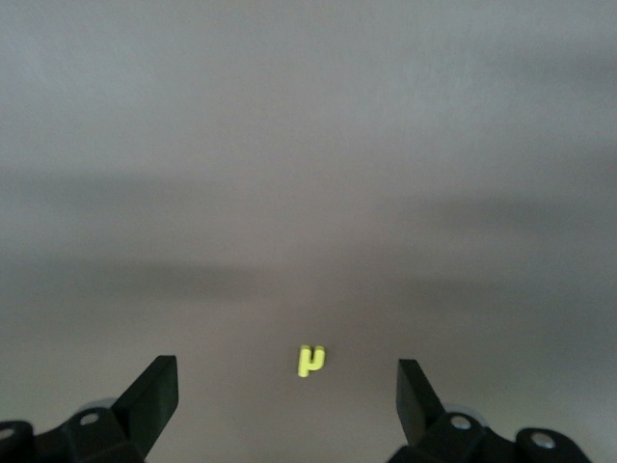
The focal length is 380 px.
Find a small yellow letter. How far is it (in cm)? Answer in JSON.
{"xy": [310, 361], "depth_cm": 39.2}
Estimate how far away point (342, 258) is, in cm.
36.6
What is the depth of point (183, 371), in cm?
39.2
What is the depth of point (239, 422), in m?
0.414
